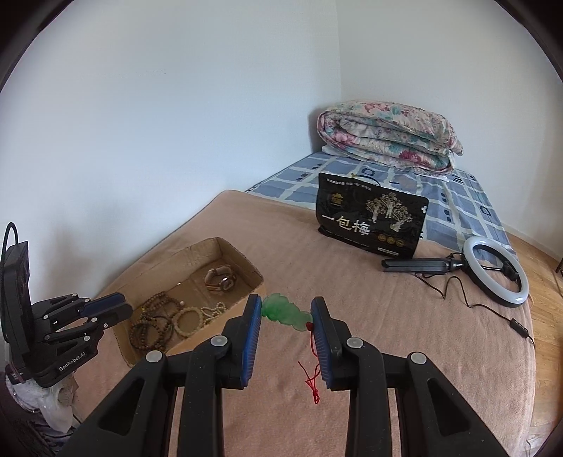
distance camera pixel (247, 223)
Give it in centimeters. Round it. 57
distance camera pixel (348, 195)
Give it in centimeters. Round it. 43
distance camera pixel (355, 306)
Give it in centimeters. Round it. 35
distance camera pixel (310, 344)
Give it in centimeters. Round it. 30
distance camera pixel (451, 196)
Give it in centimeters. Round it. 70
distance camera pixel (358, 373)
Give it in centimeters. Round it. 6
